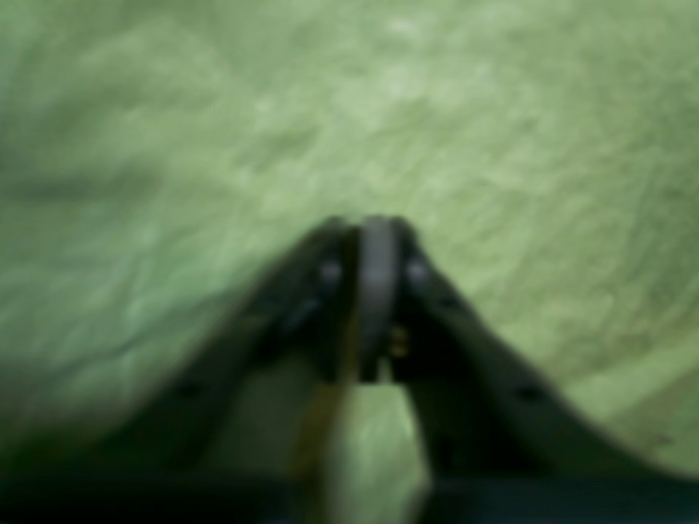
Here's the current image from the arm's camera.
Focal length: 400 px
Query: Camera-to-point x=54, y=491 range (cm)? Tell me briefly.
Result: I'd say 3.9 cm.
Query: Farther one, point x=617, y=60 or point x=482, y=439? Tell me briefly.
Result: That's point x=617, y=60.
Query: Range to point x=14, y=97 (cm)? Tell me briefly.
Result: It's 7.9 cm away.
